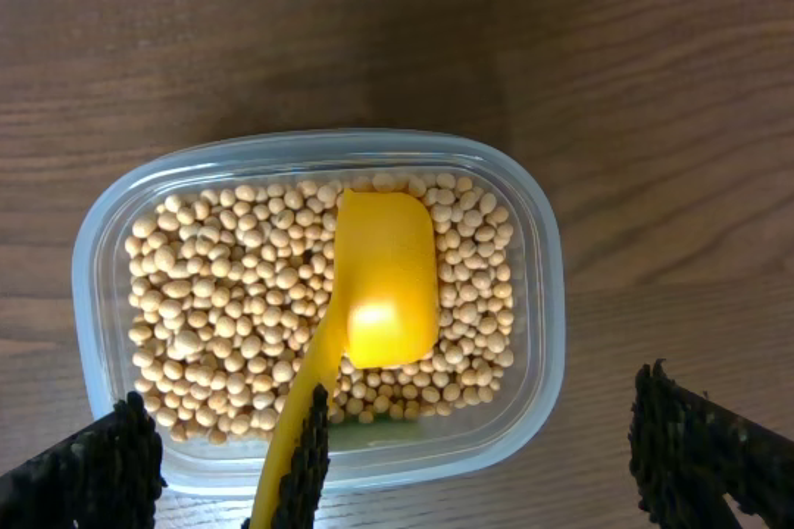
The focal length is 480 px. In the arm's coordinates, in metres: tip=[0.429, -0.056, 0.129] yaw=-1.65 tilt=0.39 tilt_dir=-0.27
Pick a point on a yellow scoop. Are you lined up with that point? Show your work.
Yellow scoop: at (380, 321)
Spot straight below the gripper: (367, 359)
Gap right in the image: about 0.004 m
Gap up in the image: about 0.013 m
Image right, in the arm's axes = (cos(yaw), sin(yaw)) = (cos(-1.65), sin(-1.65)) = (-0.079, -0.997)
Image up, in the arm's axes = (-sin(yaw), cos(yaw)) = (0.997, -0.079)
Move = gap right * image right + gap up * image up = 0.004 * (-0.079, -0.997) + 0.013 * (0.997, -0.079) = (0.013, -0.005) m
New position = tip + move = (0.429, -0.056) + (0.013, -0.005) = (0.442, -0.061) m
Distance to move = sqrt(0.013^2 + (-0.005)^2) = 0.014 m
Lined up (within 0.02 m)? 0.014 < 0.02, so yes
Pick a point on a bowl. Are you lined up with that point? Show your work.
Bowl: at (387, 453)
Spot straight below the gripper: (367, 359)
Gap right in the image: about 0.008 m
Gap up in the image: about -0.036 m
Image right, in the arm's axes = (cos(yaw), sin(yaw)) = (cos(-1.65), sin(-1.65)) = (-0.079, -0.997)
Image up, in the arm's axes = (-sin(yaw), cos(yaw)) = (0.997, -0.079)
Move = gap right * image right + gap up * image up = 0.008 * (-0.079, -0.997) + (-0.036) * (0.997, -0.079) = (-0.037, -0.005) m
New position = tip + move = (0.429, -0.056) + (-0.037, -0.005) = (0.392, -0.061) m
Distance to move = sqrt((-0.037)^2 + (-0.005)^2) = 0.037 m
Lined up (within 0.02 m)? 0.037 >= 0.02, so no
